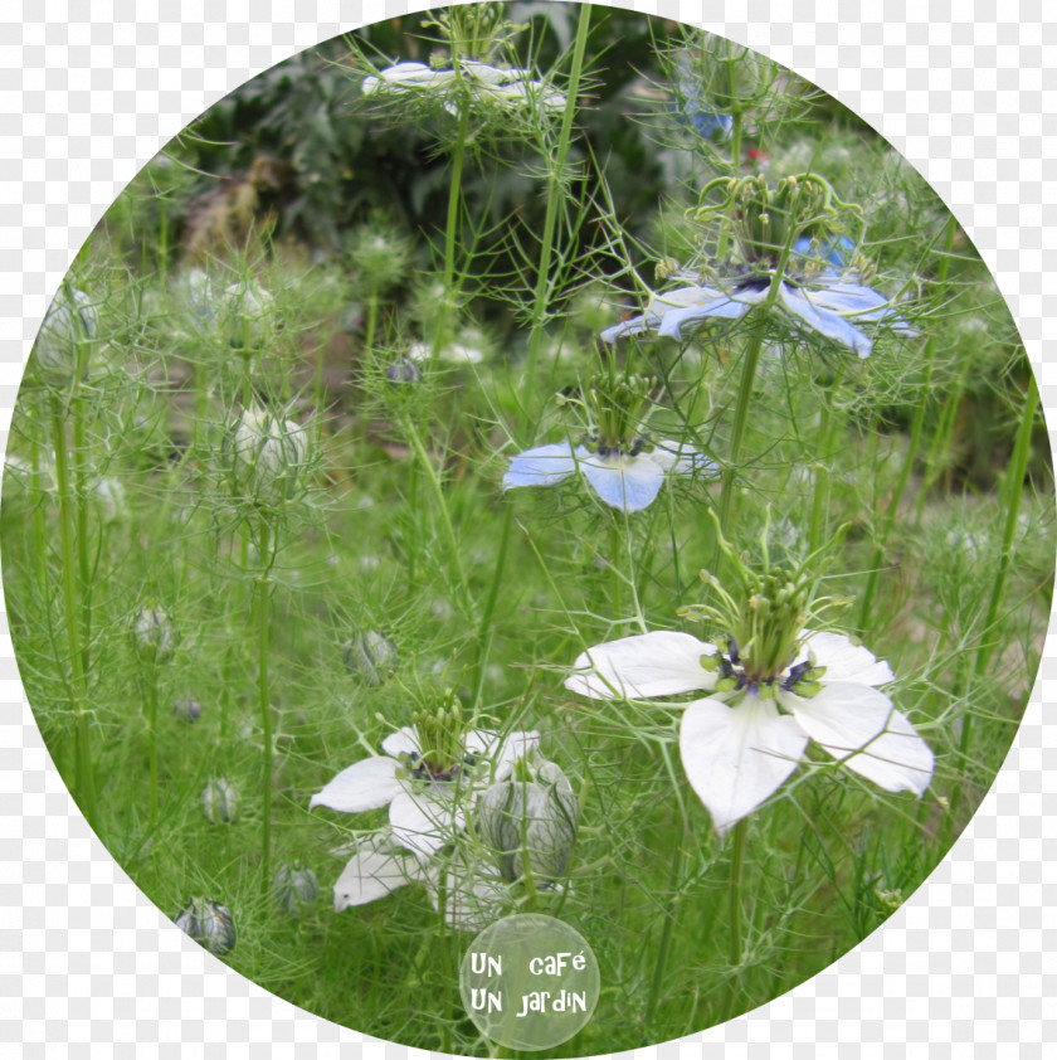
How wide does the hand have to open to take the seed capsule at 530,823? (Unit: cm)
1.4
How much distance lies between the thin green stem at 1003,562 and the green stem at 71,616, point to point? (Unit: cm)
15.0
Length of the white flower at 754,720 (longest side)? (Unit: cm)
4.6
